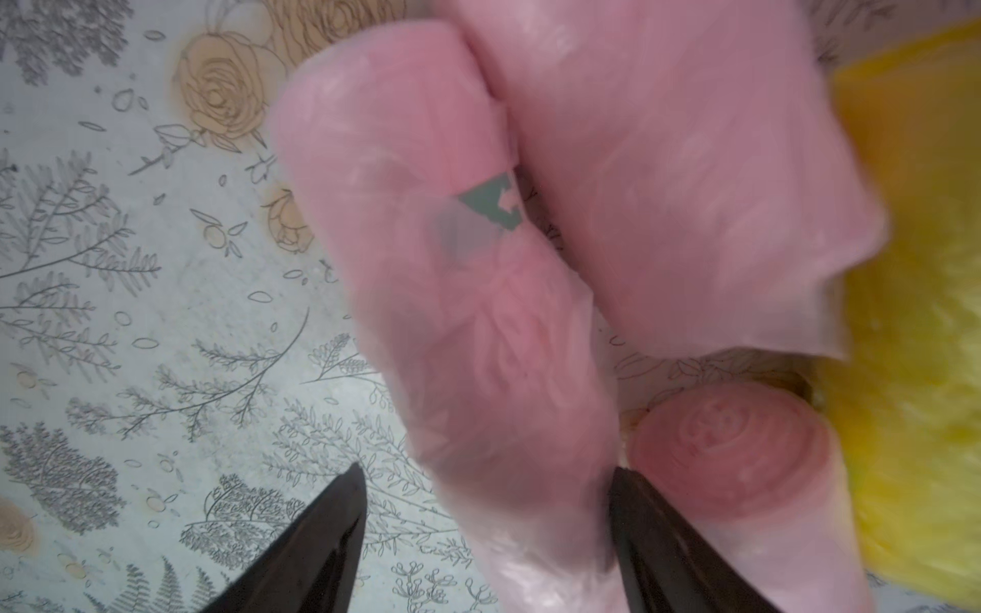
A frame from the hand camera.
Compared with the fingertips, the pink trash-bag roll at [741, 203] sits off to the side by 4.4 cm to the right.
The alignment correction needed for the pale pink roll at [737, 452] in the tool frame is 6.5 cm to the right and 1.6 cm up.
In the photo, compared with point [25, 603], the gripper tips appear higher.
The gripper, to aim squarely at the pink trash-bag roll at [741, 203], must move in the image up.
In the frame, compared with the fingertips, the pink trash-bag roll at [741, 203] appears higher.
